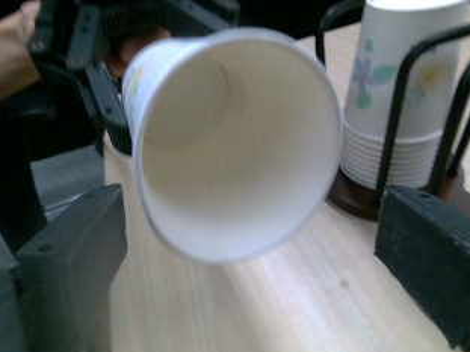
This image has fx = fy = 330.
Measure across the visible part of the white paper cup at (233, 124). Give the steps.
Actual span ≈ 7.3 cm
Edge pixels: (221, 32), (252, 255)
Apparent span = √((252 - 221)² + (255 - 32)²) = 225 px
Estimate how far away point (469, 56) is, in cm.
39.6
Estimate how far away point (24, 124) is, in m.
0.379
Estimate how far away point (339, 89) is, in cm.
39.9
